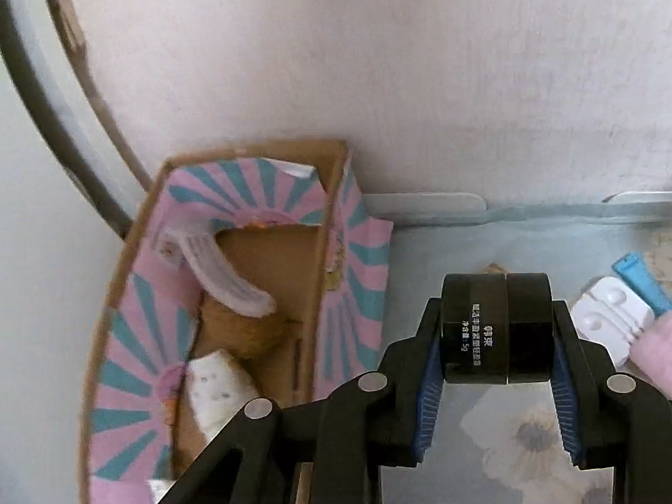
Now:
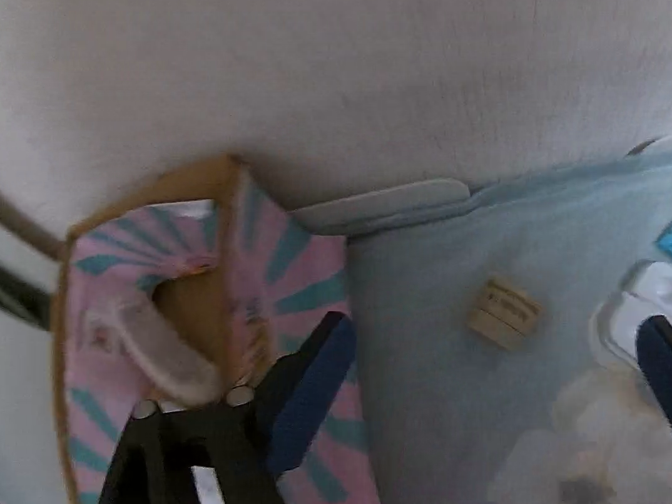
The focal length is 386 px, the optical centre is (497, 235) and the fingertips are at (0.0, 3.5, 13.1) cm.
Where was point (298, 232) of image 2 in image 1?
[362, 211]
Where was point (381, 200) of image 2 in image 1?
[425, 200]
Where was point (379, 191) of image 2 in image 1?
[426, 193]
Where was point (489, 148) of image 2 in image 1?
[505, 178]
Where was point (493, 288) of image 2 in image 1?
[493, 274]
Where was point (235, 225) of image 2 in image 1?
[340, 185]
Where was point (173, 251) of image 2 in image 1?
[257, 202]
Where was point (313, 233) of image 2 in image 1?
[371, 215]
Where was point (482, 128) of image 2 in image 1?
[504, 163]
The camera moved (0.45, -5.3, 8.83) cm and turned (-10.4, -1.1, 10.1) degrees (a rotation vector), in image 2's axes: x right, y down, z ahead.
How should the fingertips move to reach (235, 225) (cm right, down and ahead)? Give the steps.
Match in image 1: (340, 185)
Lens distortion: too large to triangulate
Depth ≈ 13.7 cm
Right of the camera ≈ -11.2 cm
Down from the camera ≈ -0.4 cm
From the fingertips = (right, down, depth) - fingertips = (-11.2, -0.4, 13.7) - (0.0, 3.5, 13.1) = (-11.2, -3.9, 0.6) cm
Between the fingers? no
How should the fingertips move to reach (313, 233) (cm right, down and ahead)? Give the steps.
Match in image 1: (371, 215)
Lens distortion: large, but it mostly cancels out here
Without the rotation = (371, 215) rotated by (10.4, 1.1, -10.1) degrees = (369, 166)
Shift in y = 166 - 233 = -67 px
Pixels from centre = 166 - 235 = -69 px
Depth = (focal length × move down - pixels from centre × move ahead) / shift = (386 × (-5.3) - (-69) × 8.83) / (-67) = (-2045.8 - (-609.27)) / (-67) = -1436.53 / (-67) = 21.4 cm
Right of the camera ≈ -11.1 cm
Down from the camera ≈ -0.1 cm
From the fingertips = (right, down, depth) - fingertips = (-11.1, -0.1, 21.4) - (0.0, 3.5, 13.1) = (-11.1, -3.6, 8.3) cm
Between the fingers? no
